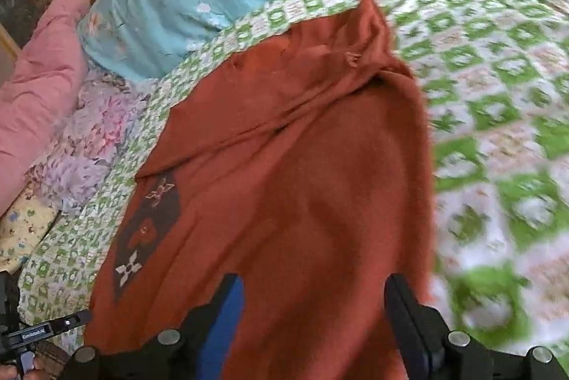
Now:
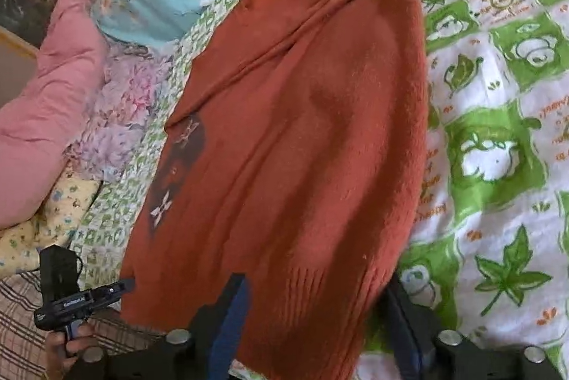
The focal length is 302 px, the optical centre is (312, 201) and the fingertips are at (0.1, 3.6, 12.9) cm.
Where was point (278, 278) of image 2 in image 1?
out of view
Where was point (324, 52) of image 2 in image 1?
[323, 152]
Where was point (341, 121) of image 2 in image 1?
[345, 249]
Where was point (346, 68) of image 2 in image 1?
[349, 184]
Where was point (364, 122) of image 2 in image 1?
[371, 259]
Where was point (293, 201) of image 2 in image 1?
[290, 316]
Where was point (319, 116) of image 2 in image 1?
[319, 232]
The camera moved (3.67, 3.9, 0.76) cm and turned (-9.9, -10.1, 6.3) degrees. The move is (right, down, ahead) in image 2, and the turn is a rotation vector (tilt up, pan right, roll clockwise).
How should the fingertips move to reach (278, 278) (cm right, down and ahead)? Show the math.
Same point in image 1: out of view, so can't triangulate
Depth by eye: about 14.6 cm
Right of the camera = (x - centre x) * depth / focal length = (278 - 312) * 14.6 / 302 = -1.6 cm
Down from the camera = (y - centre y) * depth / focal length = (278 - 201) * 14.6 / 302 = 3.7 cm
Offset = (right, down, depth) - fingertips = (-1.6, 3.7, 14.6) - (0.1, 3.6, 12.9) = (-1.7, 0.1, 1.7) cm
Would the fingertips close on that exact spot? no
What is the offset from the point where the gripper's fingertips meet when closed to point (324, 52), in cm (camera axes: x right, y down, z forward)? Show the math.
Same point in image 1: (323, 152)
Lens distortion: noticeable, but triangulation still works here
Corrected for the turn = (323, 152) rotated by (9.9, 10.1, -6.3) degrees = (370, 91)
Parallax in x = 370 - 324 = 46 px
Pixels from centre = 370 - 312 = 58 px
Depth = (focal length * move right - pixels from centre * move ahead) / parallax = (302 * 3.67 - 58 * 0.76) / 46 = (1108.34 - 44.08) / 46 = 1064.26 / 46 = 23.1 cm
Right of the camera: about 1.0 cm
Down from the camera: about -12.5 cm
Offset = (right, down, depth) - fingertips = (1.0, -12.5, 23.1) - (0.1, 3.6, 12.9) = (0.9, -16.1, 10.2) cm
Would the fingertips close on that exact spot? no
